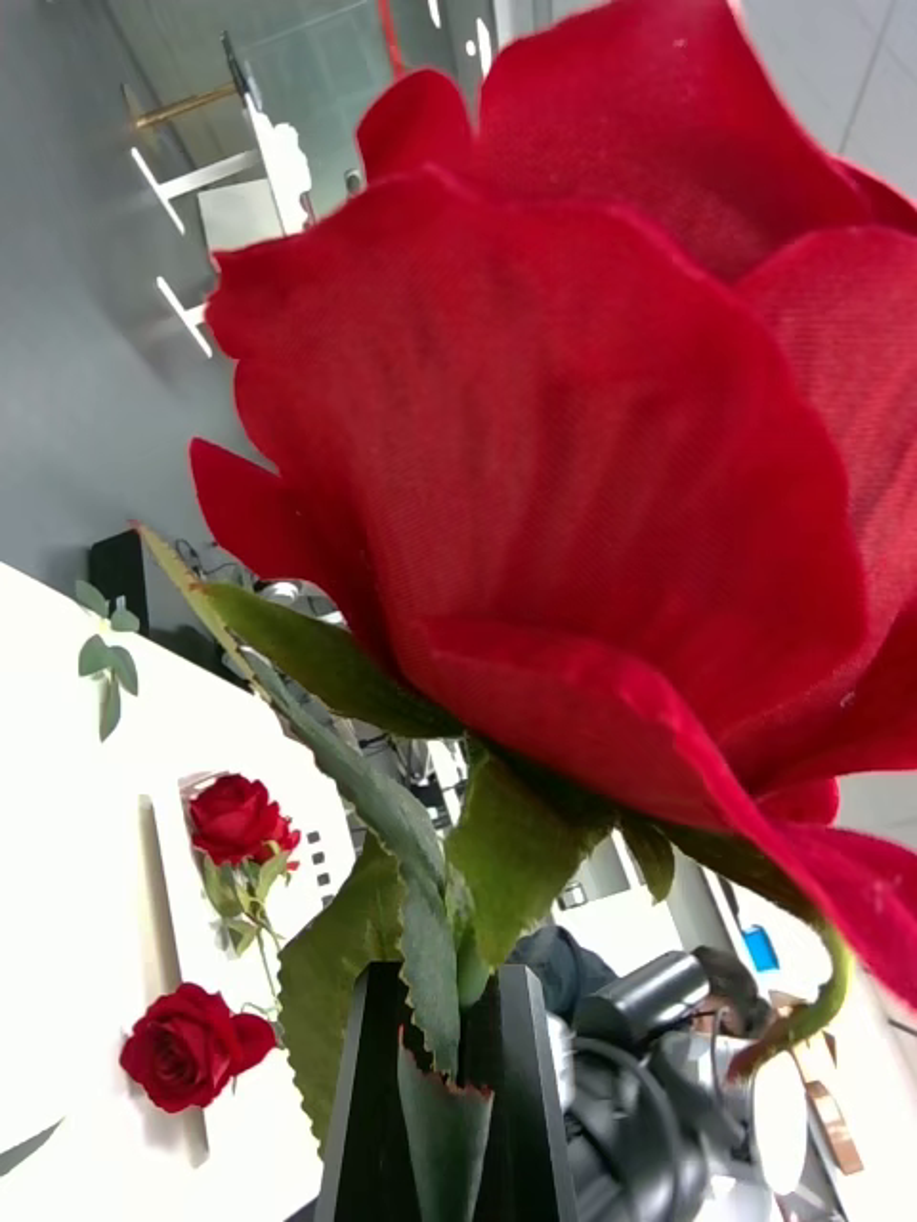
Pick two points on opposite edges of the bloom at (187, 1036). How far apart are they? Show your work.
Actual span ≈ 7.9 cm
Edge pixels: (156, 1000), (228, 1082)
Span in the image = √((228 - 156)² + (1082 - 1000)²) = 109 px
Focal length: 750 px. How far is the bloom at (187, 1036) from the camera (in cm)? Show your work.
Distance = focal length × actual span / span in the image = 750 × 7.9 / 109 = 54.4 cm
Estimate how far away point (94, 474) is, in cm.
262.0
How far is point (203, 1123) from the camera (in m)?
0.606
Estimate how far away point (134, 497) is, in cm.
288.5
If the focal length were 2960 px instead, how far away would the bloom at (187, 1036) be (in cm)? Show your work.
Distance = focal length × actual span / span in the image = 2960 × 7.9 / 109 = 214.5 cm
